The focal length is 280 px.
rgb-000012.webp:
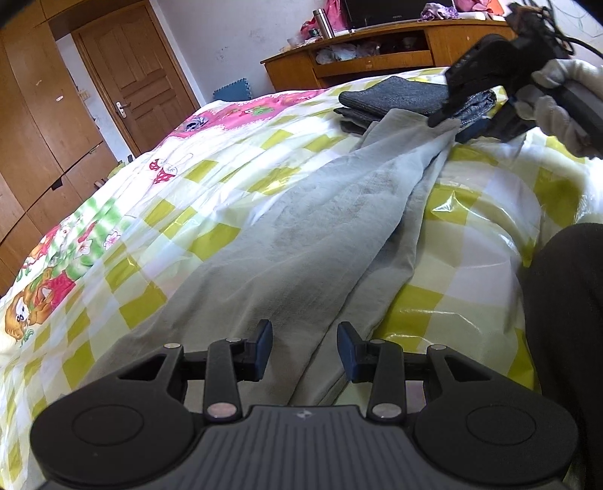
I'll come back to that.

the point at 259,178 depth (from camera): 37.7 cm.
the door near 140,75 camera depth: 199.5 cm.
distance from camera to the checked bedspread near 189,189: 46.2 cm.
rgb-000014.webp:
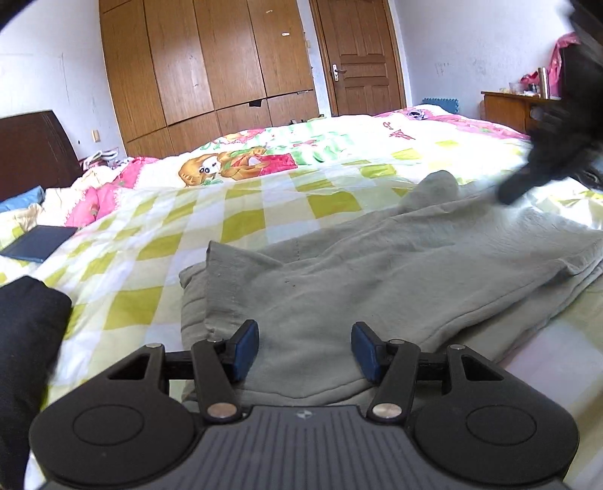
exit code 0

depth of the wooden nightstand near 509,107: 111.5 cm.
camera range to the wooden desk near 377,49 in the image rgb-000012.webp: 100.8 cm.
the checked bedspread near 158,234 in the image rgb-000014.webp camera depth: 36.8 cm.
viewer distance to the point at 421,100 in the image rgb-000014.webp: 250.6 cm.
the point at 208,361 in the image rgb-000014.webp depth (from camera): 8.5 cm.
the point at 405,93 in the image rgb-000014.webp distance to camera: 264.4 cm.
